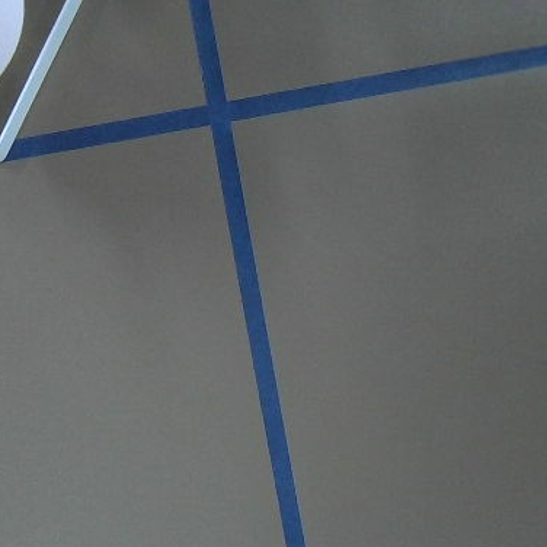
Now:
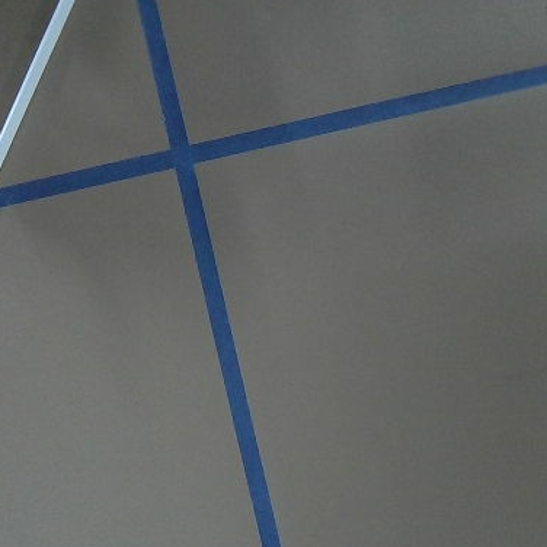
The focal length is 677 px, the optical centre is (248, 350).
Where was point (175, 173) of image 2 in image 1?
[210, 131]
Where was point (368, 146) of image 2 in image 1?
[416, 111]
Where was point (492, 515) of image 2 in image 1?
[522, 505]
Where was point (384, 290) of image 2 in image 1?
[424, 265]
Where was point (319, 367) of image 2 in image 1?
[351, 343]
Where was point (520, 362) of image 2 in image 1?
out of view
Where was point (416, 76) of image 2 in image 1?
[471, 39]
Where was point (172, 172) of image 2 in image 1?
[207, 129]
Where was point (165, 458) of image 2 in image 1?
[185, 431]
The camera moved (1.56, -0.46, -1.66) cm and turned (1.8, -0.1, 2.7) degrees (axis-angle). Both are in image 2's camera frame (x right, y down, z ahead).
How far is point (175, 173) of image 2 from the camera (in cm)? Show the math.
Match in image 1: (210, 131)
Lens distortion: small
With the camera's turn undone = (210, 131) rotated by (-1.8, 0.1, -2.7) degrees = (202, 156)
Parallax in x = 202 − 175 = 27 px
Pixels from centre = 202 − 248 = -46 px
Depth = (focal length × move right − pixels from centre × move ahead) ÷ parallax = (677 × 1.56 − (-46) × (-1.66)) ÷ 27 = (1056.12 − 76.36) ÷ 27 = 979.76 ÷ 27 = 36.3 cm
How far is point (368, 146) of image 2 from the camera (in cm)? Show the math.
Match in image 1: (416, 111)
Lens distortion: small
With the camera's turn undone = (416, 111) rotated by (-1.8, 0.1, -2.7) degrees = (405, 127)
Parallax in x = 405 − 368 = 37 px
Pixels from centre = 405 − 248 = 157 px
Depth = (focal length × move right − pixels from centre × move ahead) ÷ parallax = (677 × 1.56 − 157 × (-1.66)) ÷ 37 = (1056.12 − (-260.62)) ÷ 37 = 1316.74 ÷ 37 = 35.6 cm
